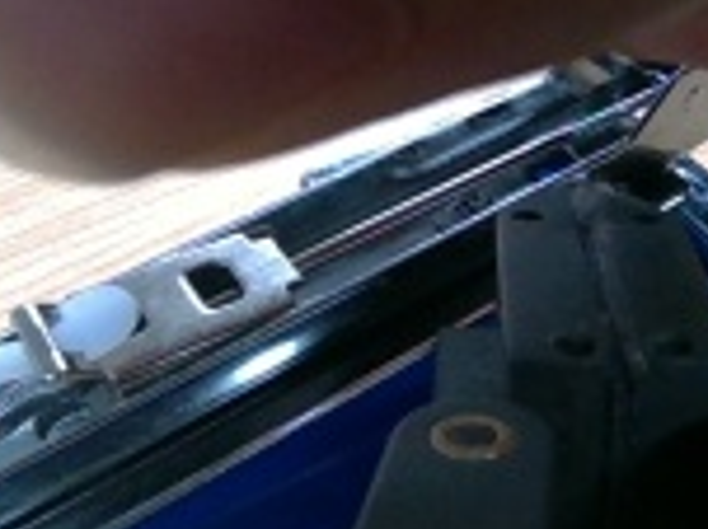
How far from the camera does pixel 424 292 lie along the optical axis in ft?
0.31

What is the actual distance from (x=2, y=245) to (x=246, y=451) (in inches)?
3.10

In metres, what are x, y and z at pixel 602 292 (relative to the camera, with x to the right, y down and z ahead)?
(0.021, 0.002, 0.085)

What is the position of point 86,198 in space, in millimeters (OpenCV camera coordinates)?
(-39, -10, 158)

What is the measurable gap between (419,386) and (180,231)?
0.07 metres

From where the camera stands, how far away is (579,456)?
0.08 meters

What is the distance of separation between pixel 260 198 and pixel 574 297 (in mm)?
81

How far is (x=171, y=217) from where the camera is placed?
154 mm

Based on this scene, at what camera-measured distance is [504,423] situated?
7.2 centimetres

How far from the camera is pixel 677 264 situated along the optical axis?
0.284 ft

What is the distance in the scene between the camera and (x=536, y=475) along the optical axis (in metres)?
0.07

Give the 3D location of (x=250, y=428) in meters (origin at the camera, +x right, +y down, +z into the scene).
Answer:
(-0.008, 0.014, 0.087)

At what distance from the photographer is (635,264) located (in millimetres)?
87

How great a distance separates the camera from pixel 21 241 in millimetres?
152

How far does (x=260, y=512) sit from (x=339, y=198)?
3.0 cm

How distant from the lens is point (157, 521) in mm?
84
